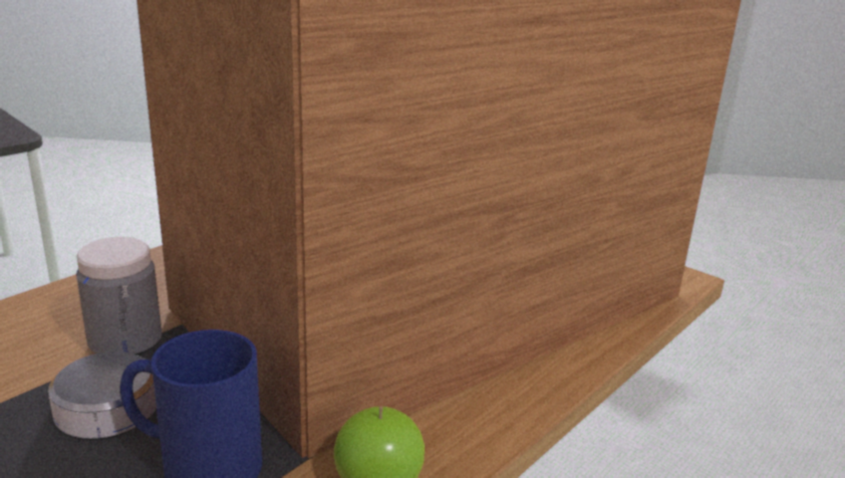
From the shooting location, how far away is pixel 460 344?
70.7 cm

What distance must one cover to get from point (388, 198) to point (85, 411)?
30.0cm

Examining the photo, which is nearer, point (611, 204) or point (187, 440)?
point (187, 440)

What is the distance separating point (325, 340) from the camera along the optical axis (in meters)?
0.604

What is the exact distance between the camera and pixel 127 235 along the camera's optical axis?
2.465m

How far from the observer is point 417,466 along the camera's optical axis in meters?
0.590

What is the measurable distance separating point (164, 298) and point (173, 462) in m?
0.314

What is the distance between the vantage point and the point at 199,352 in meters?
0.619

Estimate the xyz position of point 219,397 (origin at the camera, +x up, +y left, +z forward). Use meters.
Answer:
(-0.112, 0.143, 0.559)

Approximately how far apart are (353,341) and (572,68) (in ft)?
0.952

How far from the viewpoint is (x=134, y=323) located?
0.740m

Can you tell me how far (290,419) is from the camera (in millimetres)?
642

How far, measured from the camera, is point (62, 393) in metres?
0.646

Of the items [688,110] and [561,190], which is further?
[688,110]

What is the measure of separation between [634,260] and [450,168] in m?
0.303

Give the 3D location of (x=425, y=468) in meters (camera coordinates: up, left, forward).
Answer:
(-0.186, -0.003, 0.640)

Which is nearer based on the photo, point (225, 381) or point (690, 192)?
point (225, 381)
